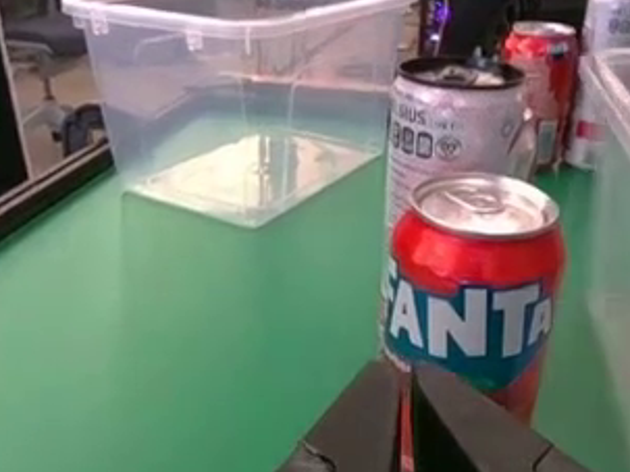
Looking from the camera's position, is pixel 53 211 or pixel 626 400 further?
pixel 53 211

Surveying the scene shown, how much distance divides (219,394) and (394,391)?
25.3 cm

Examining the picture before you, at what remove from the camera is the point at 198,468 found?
28.3 cm

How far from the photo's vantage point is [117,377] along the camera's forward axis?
1.115 ft

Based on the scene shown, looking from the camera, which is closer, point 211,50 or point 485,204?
point 485,204

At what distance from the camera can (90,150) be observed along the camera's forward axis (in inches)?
23.53

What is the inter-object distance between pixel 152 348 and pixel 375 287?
0.459ft

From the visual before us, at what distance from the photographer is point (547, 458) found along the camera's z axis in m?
0.07

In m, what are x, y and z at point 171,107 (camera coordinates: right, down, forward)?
(-0.096, -0.087, 0.466)

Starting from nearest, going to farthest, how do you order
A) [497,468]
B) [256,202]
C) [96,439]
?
[497,468]
[96,439]
[256,202]

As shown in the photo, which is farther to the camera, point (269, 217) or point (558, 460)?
point (269, 217)

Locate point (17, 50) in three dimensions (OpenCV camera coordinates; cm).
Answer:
(-122.3, -76.0, 286.7)

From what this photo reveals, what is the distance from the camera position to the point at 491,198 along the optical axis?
242mm

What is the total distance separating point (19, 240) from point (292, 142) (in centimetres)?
20.2

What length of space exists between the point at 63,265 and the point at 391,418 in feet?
1.32

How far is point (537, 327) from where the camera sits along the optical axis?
0.23 metres

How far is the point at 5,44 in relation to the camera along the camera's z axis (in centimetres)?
151.8

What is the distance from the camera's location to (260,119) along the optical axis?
447mm

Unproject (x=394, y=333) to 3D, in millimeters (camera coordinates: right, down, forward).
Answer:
(30, 37, 251)

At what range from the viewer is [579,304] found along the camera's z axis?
40.3 centimetres

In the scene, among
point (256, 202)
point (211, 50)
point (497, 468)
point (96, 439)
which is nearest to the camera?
point (497, 468)

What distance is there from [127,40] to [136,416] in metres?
0.26

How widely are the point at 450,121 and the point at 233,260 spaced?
22.5 cm
